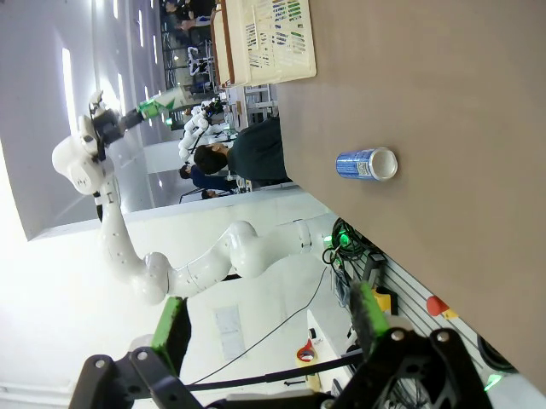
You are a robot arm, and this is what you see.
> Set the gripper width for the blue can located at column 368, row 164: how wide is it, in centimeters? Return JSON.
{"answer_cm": 5}
